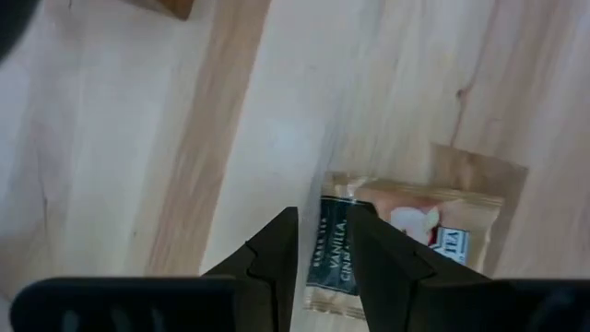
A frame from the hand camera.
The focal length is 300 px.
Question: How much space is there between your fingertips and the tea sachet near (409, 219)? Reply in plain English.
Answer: The tea sachet near (409, 219) sits 1.7 inches from the gripper's fingertips.

